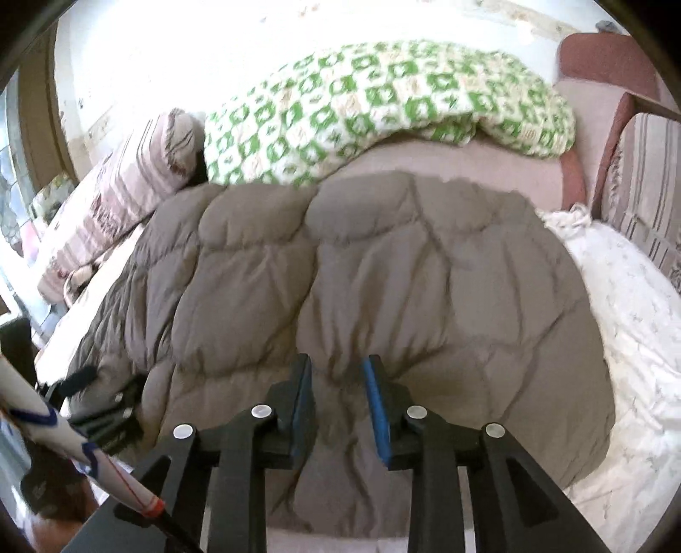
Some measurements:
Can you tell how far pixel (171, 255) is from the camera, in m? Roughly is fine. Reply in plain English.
The distance from the camera to pixel (171, 255) comes out to 0.19 meters.

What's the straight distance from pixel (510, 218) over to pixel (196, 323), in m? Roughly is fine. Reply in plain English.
The straight-line distance between pixel (510, 218) and pixel (196, 323) is 0.25 meters.

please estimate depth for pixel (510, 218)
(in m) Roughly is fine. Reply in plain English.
Pixel (510, 218) sits 0.17 meters from the camera.

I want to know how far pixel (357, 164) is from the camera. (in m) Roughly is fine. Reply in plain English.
Judging by eye, pixel (357, 164) is 0.39 meters from the camera.

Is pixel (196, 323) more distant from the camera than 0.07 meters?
yes

